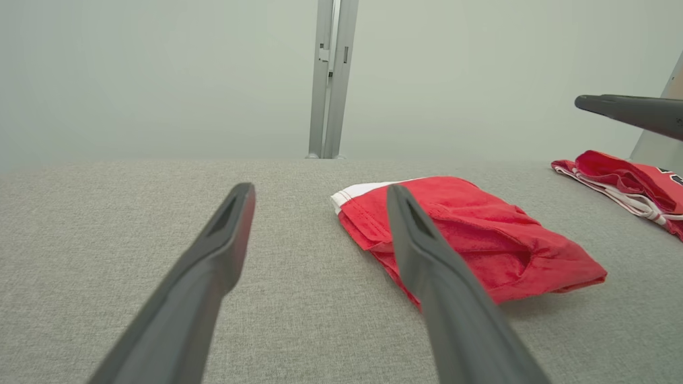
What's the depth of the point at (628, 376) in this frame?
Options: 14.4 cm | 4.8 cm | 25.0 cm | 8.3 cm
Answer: 25.0 cm
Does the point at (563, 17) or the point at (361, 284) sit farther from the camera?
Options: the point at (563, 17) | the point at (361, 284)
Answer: the point at (563, 17)
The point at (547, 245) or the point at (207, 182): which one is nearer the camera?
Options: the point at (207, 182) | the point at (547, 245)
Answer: the point at (547, 245)
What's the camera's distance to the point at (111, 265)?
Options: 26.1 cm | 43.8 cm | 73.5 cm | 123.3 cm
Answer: 26.1 cm
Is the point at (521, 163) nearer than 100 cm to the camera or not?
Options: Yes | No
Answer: Yes
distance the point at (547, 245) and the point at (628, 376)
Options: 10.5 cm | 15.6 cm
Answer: 10.5 cm
